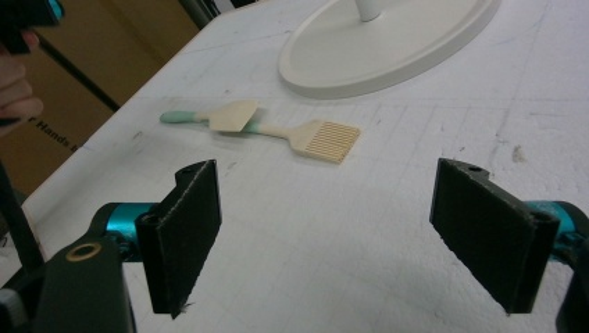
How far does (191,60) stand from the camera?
0.540m

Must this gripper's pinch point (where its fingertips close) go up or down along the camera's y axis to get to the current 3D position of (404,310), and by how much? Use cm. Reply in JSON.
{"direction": "down", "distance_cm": 5.2}

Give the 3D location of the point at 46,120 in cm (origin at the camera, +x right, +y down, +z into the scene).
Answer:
(-135.9, -25.5, 164.1)

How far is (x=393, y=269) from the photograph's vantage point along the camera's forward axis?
0.138 m

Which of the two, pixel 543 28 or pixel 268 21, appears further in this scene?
pixel 268 21

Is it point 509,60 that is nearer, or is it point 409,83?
point 509,60

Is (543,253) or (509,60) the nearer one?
(543,253)

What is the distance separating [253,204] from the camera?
0.701 feet

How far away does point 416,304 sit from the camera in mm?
125

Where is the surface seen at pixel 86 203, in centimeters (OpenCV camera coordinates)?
(-25.0, 4.4, 36.1)

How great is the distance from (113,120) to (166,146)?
0.258 meters

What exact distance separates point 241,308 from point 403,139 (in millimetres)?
137

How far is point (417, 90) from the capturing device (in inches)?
8.15

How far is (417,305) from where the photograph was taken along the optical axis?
124 mm

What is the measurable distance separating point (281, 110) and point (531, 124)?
0.186m

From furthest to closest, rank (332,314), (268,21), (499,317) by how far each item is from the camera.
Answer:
(268,21)
(332,314)
(499,317)

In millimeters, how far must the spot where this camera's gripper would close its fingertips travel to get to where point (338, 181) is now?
79

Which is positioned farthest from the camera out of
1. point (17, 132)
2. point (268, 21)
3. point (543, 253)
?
point (17, 132)

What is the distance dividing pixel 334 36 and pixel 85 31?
1.918m

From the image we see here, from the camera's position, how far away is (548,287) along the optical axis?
0.106 metres

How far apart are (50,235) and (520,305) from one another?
444 millimetres

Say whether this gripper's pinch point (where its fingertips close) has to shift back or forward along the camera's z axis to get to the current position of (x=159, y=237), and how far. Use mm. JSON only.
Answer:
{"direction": "back", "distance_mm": 47}

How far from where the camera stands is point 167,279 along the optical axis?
0.068 m

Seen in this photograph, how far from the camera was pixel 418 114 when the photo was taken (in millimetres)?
192

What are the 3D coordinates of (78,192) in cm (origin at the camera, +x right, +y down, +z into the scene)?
(-28.7, 3.4, 39.7)

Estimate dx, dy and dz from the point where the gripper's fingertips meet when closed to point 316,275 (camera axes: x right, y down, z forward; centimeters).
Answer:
(0.2, 4.8, 4.3)

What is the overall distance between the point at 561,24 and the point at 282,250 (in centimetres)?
21.8
